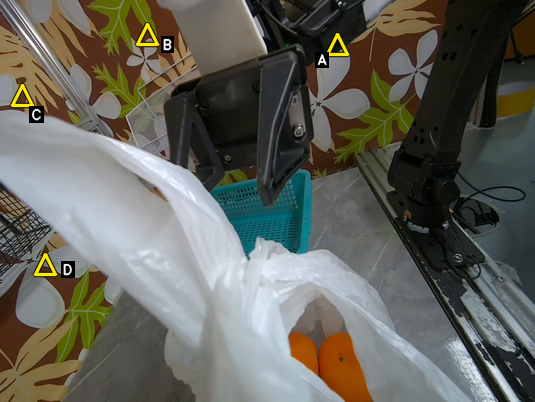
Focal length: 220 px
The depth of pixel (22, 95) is 19.1 inches.
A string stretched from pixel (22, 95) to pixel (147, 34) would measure 13.2 inches.
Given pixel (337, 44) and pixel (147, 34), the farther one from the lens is pixel (147, 34).
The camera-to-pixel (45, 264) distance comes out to 18.2 inches.
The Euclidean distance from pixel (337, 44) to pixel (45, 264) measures 26.7 inches.
